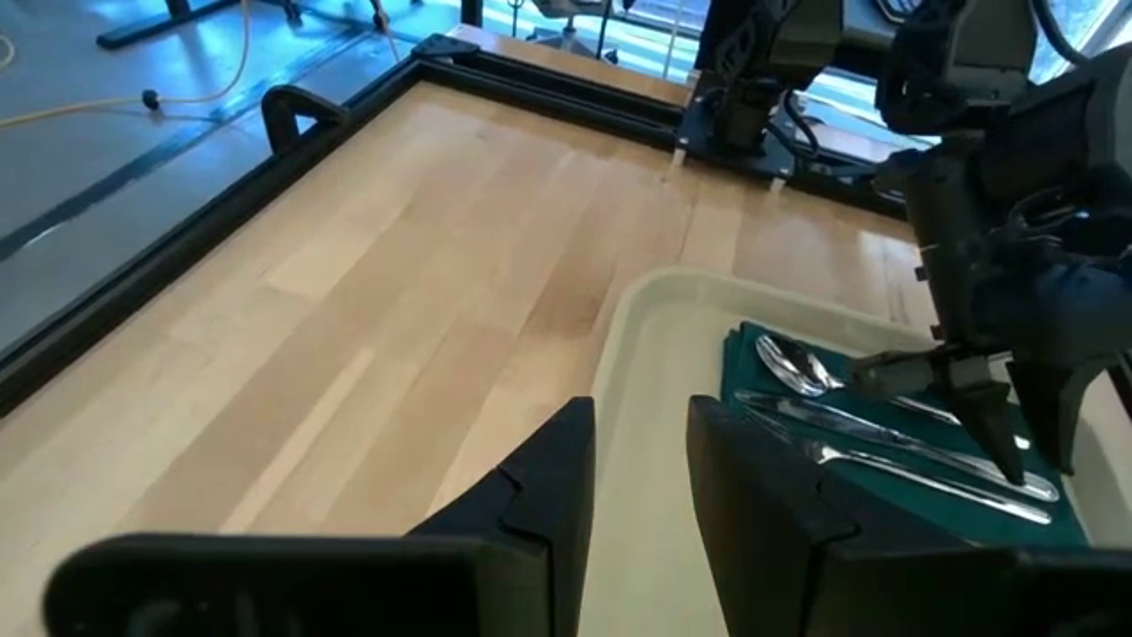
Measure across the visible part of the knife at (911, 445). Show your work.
Actual span ≈ 22.1 cm
Edges: (739, 390), (1057, 492)
Span in pixels = √((1057 − 739)² + (492 − 390)²) = 334 px
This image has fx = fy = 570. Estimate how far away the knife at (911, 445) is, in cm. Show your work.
Distance from the camera = focal length × actual span ÷ span in pixels = 570 × 22.1 ÷ 334 = 37.7 cm
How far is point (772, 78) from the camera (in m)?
0.546
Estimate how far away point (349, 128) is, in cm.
54.2
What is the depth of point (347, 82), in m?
2.270
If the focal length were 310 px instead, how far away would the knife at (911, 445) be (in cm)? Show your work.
Distance from the camera = focal length × actual span ÷ span in pixels = 310 × 22.1 ÷ 334 = 20.5 cm
